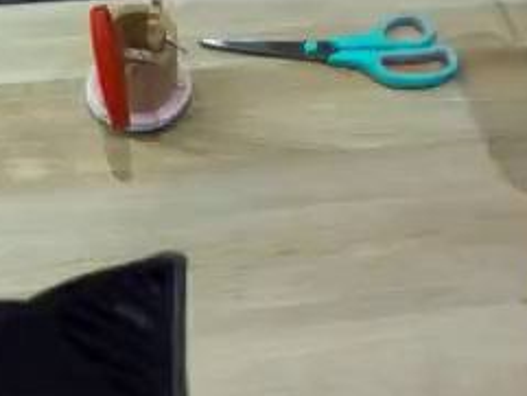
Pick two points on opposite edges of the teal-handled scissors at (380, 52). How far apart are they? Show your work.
True size ≈ 17.2 cm
Endpoints: (243, 52), (455, 52)
Apparent size = 455 − 243 = 212 px
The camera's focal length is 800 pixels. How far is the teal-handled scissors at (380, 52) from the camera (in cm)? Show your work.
Distance from the camera = focal length × true size ÷ apparent size = 800 × 17.2 ÷ 212 = 64.9 cm
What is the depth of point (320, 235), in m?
0.564
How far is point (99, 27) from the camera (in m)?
0.488
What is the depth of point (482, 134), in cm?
61.6
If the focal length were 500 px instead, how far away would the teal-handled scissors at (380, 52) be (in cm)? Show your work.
Distance from the camera = focal length × true size ÷ apparent size = 500 × 17.2 ÷ 212 = 40.6 cm
